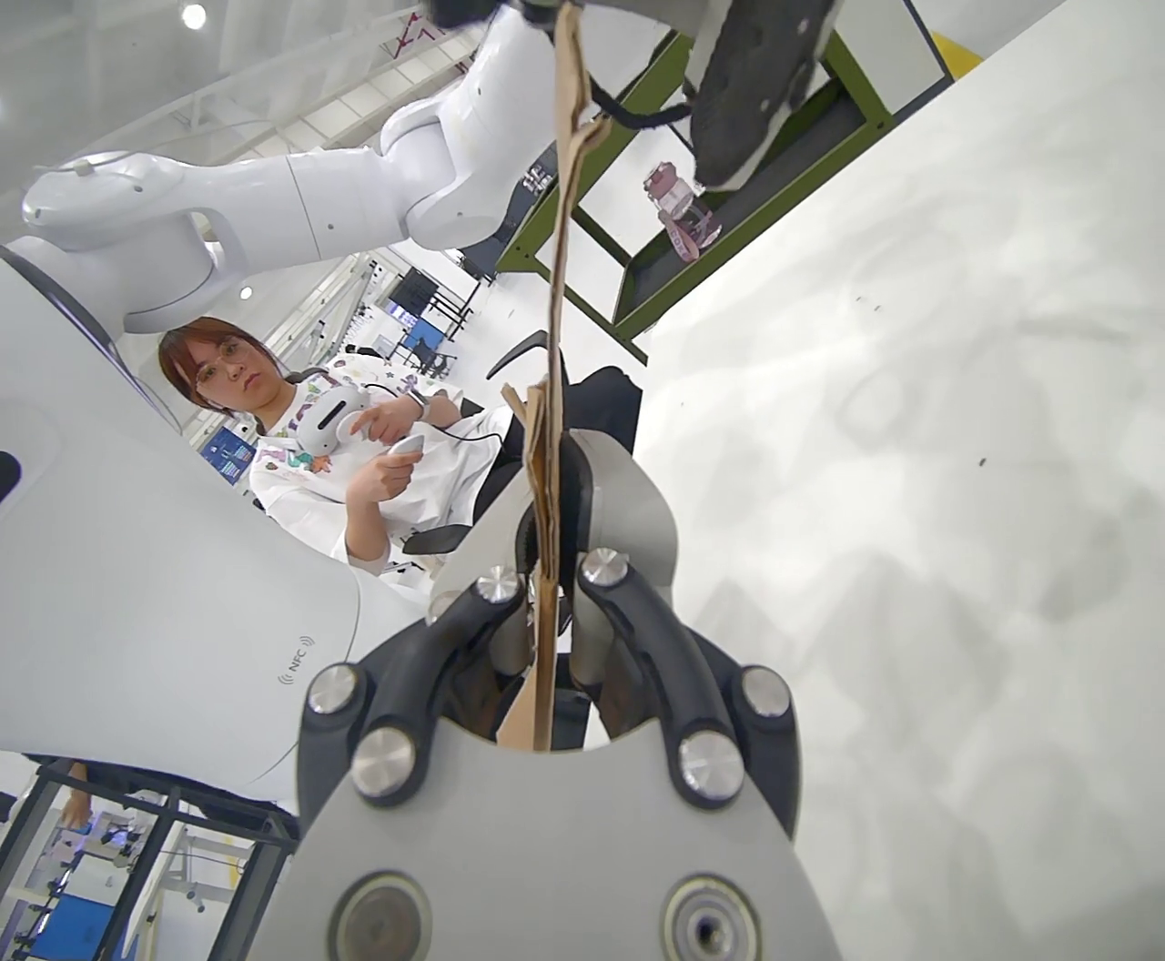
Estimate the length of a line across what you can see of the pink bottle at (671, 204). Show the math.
Actual size ~ 19.3 cm
Opposite edges: (649, 177), (706, 247)
Size in the image = sqrt((706 - 649)**2 + (247 - 177)**2) = 90 px
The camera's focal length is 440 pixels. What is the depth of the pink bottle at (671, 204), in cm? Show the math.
Depth = focal length * actual size / size in the image = 440 * 19.3 / 90 = 94.4 cm
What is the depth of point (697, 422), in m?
0.413
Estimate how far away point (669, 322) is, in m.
0.558
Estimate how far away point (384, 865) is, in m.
0.047
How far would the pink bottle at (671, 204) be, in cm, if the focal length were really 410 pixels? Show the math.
Depth = focal length * actual size / size in the image = 410 * 19.3 / 90 = 87.9 cm
